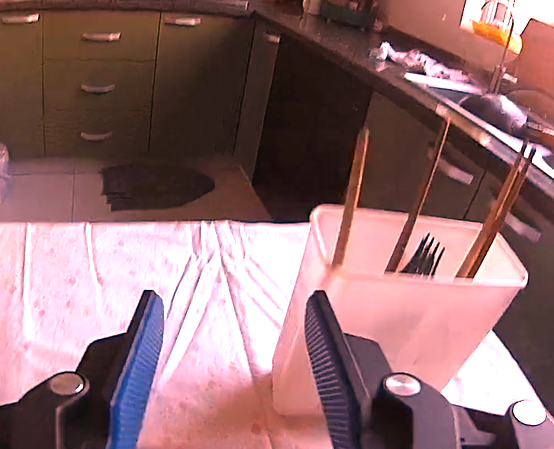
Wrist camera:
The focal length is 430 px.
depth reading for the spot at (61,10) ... 4 feet
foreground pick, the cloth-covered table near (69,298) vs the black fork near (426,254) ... the black fork
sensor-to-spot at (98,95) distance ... 5 feet
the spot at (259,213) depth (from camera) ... 6 feet
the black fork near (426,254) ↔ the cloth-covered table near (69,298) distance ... 1 foot
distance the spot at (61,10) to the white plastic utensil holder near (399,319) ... 5 feet
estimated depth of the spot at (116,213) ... 5 feet
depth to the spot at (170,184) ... 6 feet
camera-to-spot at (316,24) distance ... 5 feet
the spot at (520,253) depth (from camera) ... 2 feet
